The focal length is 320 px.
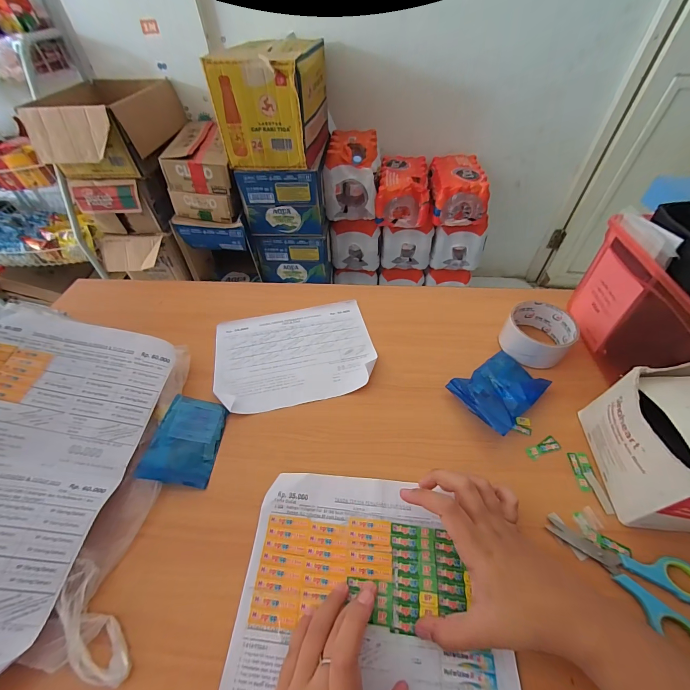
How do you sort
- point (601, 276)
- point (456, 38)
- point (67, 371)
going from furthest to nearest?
point (456, 38) > point (601, 276) > point (67, 371)

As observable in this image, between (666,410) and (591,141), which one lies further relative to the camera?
(591,141)

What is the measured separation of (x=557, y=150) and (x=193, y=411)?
168.2 centimetres

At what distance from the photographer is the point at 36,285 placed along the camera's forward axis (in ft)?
4.911

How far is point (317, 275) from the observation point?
4.292 ft

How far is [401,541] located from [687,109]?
68.71 inches

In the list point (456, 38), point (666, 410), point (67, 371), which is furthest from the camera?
point (456, 38)

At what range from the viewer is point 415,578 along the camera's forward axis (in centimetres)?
27.3

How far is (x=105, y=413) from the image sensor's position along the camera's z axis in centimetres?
34.3

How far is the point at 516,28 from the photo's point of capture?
1.121 m

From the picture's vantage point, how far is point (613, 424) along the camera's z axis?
29.6 cm

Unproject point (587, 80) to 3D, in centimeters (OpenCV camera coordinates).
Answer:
(89.3, -97.4, 116.5)

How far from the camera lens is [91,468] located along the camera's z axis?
31.5cm

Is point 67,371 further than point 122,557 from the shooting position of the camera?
Yes

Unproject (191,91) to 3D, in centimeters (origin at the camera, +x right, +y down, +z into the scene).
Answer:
(-60.2, -99.4, 124.1)

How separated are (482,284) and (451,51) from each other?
3.203ft

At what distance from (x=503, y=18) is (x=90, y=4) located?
4.904 feet

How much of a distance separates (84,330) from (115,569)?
261 millimetres

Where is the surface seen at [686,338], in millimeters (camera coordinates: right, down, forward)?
(330, -6, 305)

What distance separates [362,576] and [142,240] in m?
1.386

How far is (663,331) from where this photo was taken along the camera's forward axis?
32.7cm

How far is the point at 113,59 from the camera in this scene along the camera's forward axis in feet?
4.115

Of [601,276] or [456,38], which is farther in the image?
[456,38]
